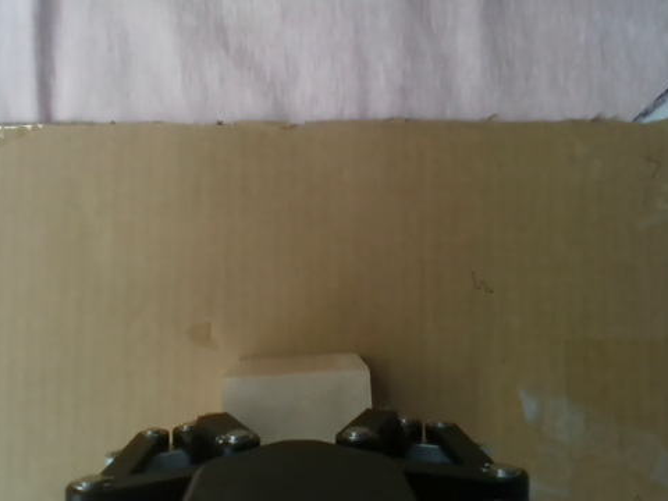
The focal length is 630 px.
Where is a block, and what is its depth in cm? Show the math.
Pixel: (297, 395)
Opposite edges: (223, 404), (370, 395)
Span in pixels = √((370 − 223)² + (404 − 395)²) = 147 px
Actual span ≈ 5.7 cm
Depth = focal length × actual span ÷ span in pixels = 630 × 5.7 ÷ 147 = 24.4 cm
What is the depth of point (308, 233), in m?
0.31
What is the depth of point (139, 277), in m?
0.31
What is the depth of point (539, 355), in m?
0.31
